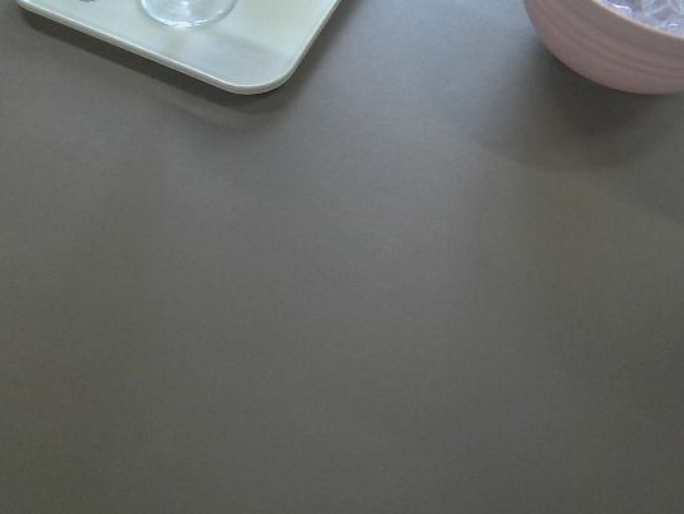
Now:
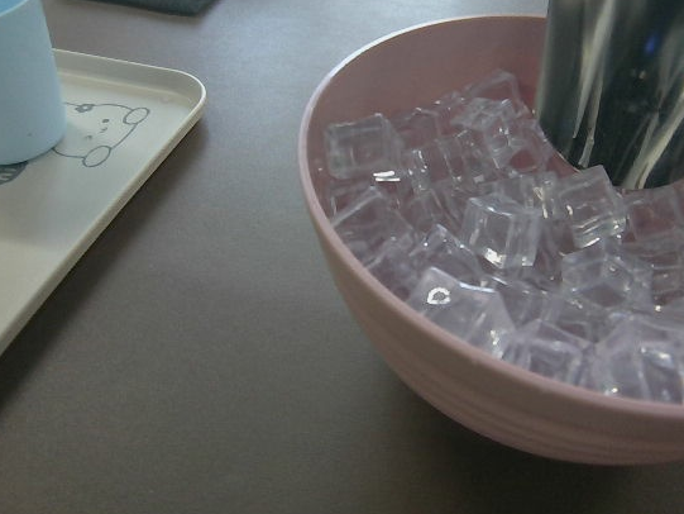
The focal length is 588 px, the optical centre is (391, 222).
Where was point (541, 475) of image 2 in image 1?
[622, 106]
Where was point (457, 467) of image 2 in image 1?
[581, 95]
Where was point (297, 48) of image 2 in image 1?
out of view
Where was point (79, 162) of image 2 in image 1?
out of view
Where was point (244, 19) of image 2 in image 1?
out of view
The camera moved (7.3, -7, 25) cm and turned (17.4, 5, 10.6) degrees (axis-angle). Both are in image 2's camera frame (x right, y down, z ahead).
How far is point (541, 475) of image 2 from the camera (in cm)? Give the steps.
Same point in image 1: (622, 106)
Lens distortion: small
With the camera's turn undone = (622, 106) rotated by (-17.4, -5, -10.6) degrees = (552, 252)
Disparity in y = 252 − 475 = -223 px
Pixels from centre = 252 − 222 = 30 px
Depth = (focal length × move down − pixels from centre × move ahead) ÷ disparity = (588 × (-7) − 30 × 25) ÷ (-223) = (-4116 − 750) ÷ (-223) = -4866 ÷ (-223) = 21.8 cm
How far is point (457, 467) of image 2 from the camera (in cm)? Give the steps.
Same point in image 1: (581, 95)
Lens distortion: small
With the camera's turn undone = (581, 95) rotated by (-17.4, -5, -10.6) degrees = (513, 249)
Disparity in y = 249 − 467 = -218 px
Pixels from centre = 249 − 222 = 27 px
Depth = (focal length × move down − pixels from centre × move ahead) ÷ disparity = (588 × (-7) − 27 × 25) ÷ (-218) = (-4116 − 675) ÷ (-218) = -4791 ÷ (-218) = 22.0 cm
